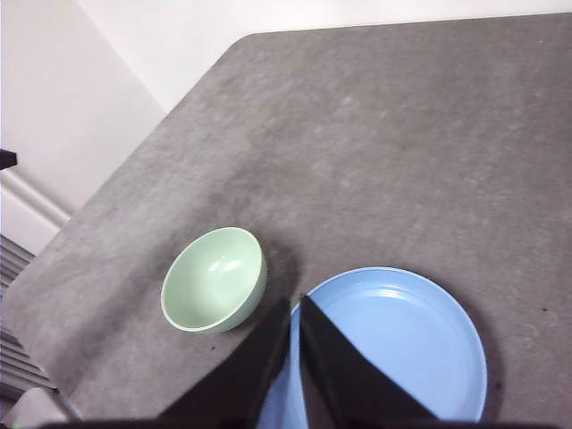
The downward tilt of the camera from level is 45 deg.
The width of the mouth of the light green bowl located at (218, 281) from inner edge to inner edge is 13.3 cm.
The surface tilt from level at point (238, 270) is 17 deg.
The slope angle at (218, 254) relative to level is 49 deg.
